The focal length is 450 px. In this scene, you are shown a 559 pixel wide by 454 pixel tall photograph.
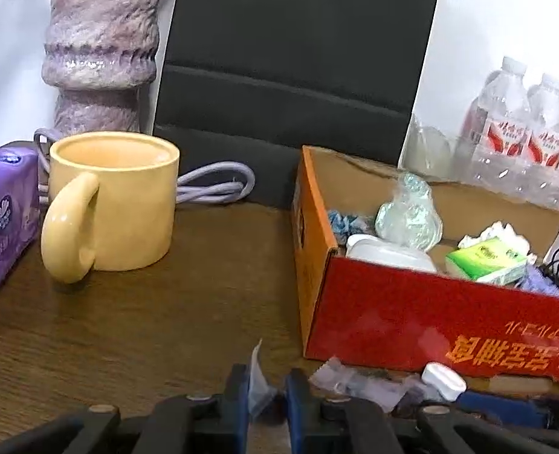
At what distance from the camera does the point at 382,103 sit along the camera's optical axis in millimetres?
430

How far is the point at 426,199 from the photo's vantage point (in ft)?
1.29

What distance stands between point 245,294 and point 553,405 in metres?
0.21

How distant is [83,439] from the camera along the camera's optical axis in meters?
0.07

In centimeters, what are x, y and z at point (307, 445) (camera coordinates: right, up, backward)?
(0.6, -4.7, -8.9)

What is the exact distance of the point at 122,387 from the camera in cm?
20.6

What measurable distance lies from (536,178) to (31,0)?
0.71 m

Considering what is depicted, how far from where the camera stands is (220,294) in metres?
0.30

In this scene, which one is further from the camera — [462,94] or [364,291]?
[462,94]

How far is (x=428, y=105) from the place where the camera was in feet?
1.78

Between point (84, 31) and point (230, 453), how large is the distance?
17.41 inches

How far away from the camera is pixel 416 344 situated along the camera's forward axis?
248 mm

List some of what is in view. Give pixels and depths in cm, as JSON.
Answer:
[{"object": "box", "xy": [472, 312], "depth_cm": 23.7}]

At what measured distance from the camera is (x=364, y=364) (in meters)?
0.26

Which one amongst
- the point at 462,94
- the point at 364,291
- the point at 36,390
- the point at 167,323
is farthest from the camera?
the point at 462,94

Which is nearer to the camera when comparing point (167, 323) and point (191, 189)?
point (167, 323)

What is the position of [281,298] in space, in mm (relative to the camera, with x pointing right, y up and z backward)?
(2, -50, -310)

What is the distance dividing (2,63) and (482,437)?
693 mm
